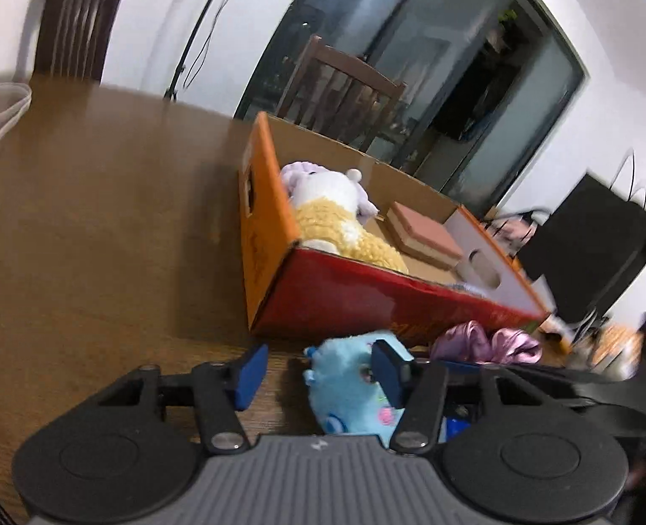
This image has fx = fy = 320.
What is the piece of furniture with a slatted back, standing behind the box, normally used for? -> Sitting on.
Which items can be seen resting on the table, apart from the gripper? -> An open box holding soft toys and a pink block, a light blue plush toy, and a shiny purple-pink fabric item are on the table.
What distance separates the pink sponge block at (x=424, y=237) from the light blue plush at (x=348, y=391)? Tell me briefly. -> About 26.3 cm, straight-line.
From where the camera sits, does the light blue plush at (x=348, y=391) lie nearer than the pink satin cloth at (x=483, y=342)? Yes or no? -> yes
The wooden table at (x=90, y=243) and the pink sponge block at (x=424, y=237): which of them is farther from the lens? Answer in a sentence. -> The pink sponge block, it's more distant.
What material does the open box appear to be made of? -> Cardboard.
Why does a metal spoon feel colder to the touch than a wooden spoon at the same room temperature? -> Metal conducts heat away from the skin faster than wood does.
